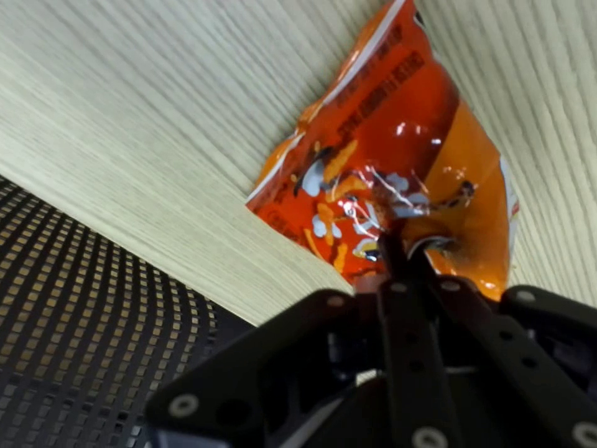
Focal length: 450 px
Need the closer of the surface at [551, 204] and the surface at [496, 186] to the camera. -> the surface at [496, 186]
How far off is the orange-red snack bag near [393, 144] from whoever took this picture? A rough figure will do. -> 14 centimetres
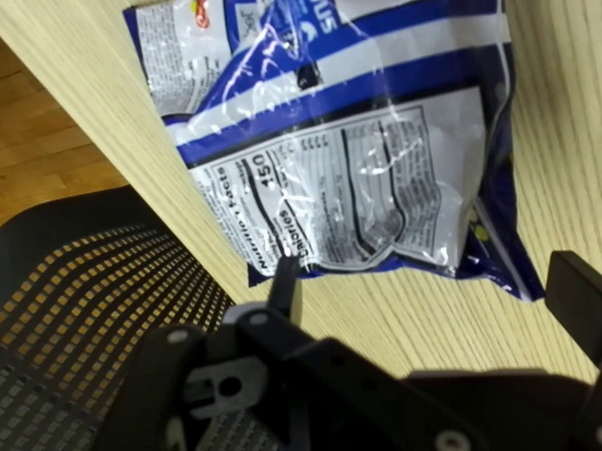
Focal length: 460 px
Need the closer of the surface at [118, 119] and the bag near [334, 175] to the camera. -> the bag near [334, 175]
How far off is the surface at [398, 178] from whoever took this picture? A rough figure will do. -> 13 centimetres
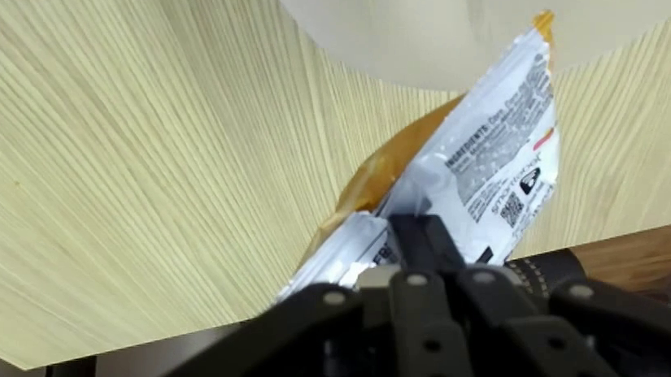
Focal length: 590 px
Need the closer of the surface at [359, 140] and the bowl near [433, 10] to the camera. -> the bowl near [433, 10]
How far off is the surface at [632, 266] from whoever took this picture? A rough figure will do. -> 244 centimetres
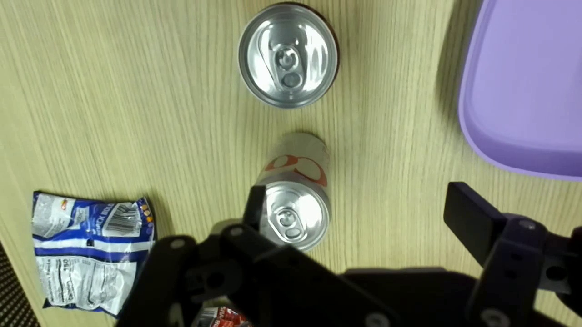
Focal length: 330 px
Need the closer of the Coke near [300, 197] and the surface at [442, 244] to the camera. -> the Coke near [300, 197]
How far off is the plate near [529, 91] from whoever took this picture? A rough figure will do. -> 27 centimetres
